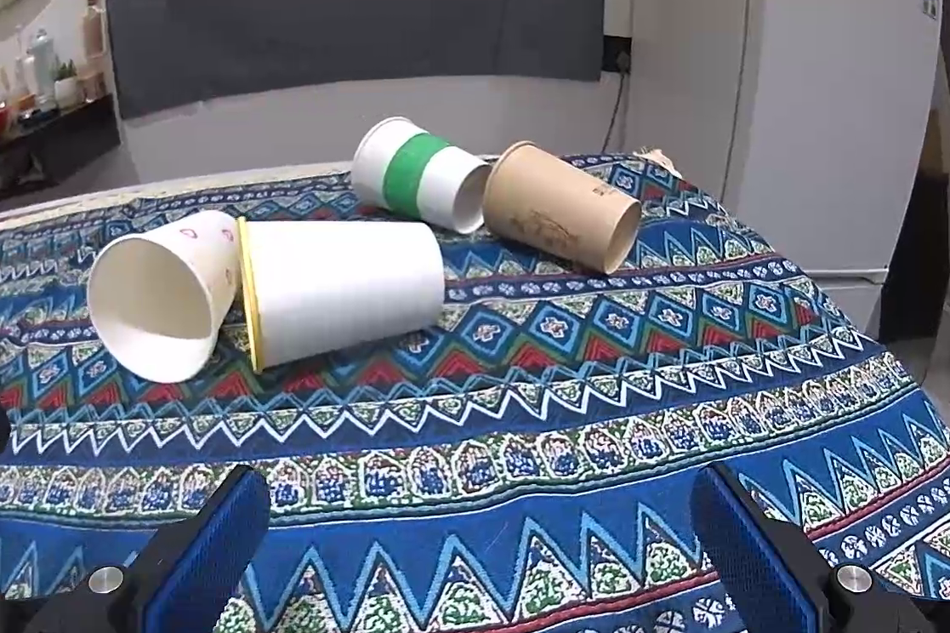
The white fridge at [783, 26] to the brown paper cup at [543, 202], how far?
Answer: Roughly 616 mm in a straight line.
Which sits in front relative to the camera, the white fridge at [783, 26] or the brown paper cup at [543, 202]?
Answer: The brown paper cup is in front.
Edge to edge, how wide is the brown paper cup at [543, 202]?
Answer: Maybe 56 mm.
